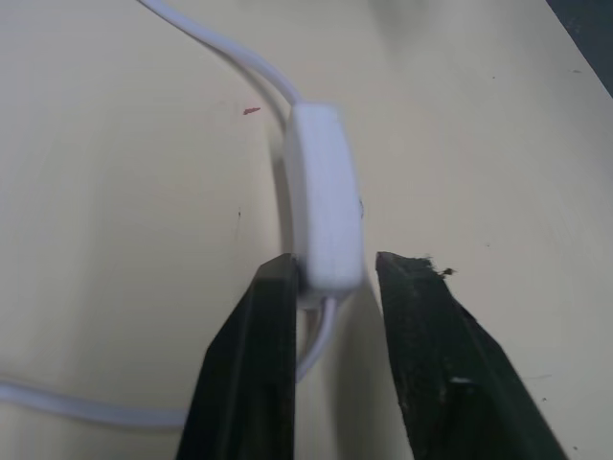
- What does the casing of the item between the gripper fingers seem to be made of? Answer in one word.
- Plastic
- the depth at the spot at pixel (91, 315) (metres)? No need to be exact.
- approx. 0.10 metres
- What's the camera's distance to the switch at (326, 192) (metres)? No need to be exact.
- approx. 0.10 metres
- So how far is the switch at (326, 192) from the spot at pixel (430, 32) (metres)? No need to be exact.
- approx. 0.12 metres
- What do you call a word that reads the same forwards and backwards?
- A palindrome
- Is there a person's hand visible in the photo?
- No, there is no person's hand in view.
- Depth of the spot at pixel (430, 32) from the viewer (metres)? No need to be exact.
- approx. 0.17 metres
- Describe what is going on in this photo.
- Two dark gripper fingers are positioned around the near end of a small white block-shaped piece that has a thin white cord running from each end. It rests on a pale, cream-coloured surface with a few small marks. A darker area shows at the upper right corner, beyond the edge of the surface.
